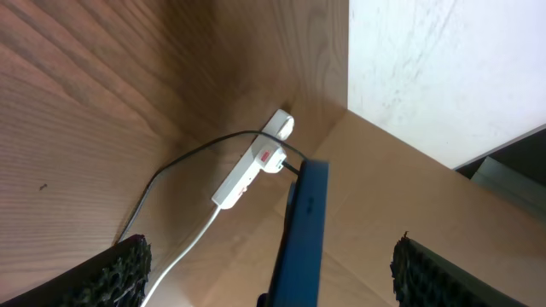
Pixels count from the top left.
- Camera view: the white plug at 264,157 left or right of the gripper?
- Left.
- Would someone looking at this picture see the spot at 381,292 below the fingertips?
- Yes.
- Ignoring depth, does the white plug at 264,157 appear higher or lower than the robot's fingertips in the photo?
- Higher.
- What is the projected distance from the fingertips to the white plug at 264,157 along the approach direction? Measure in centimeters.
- 35.1 cm.
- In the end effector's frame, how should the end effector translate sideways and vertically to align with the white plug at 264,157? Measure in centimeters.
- Left by 1.8 cm, down by 14.2 cm.
